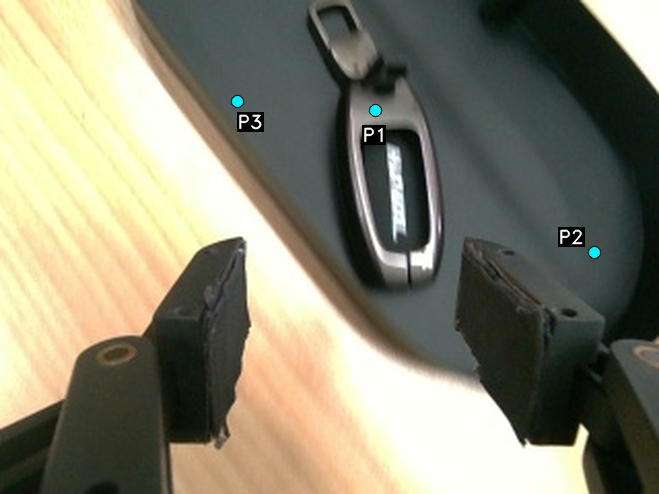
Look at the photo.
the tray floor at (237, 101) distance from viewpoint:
19.4 centimeters.
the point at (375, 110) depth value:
19.4 centimeters.
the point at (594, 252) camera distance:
20.3 centimeters.
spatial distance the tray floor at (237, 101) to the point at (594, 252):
17.2 centimeters.
